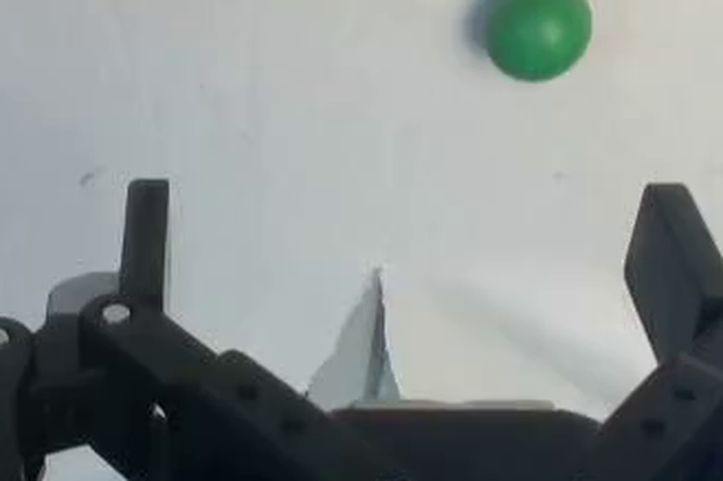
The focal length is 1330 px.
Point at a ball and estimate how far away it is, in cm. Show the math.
Location: (539, 27)
Edges: (486, 27), (592, 27)
Apparent size = 592 - 486 = 106 px
Real size ≈ 4.2 cm
Depth = focal length × real size / apparent size = 1330 × 4.2 / 106 = 52.7 cm
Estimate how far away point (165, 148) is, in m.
0.64
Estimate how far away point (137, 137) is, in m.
0.63
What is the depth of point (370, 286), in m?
0.70
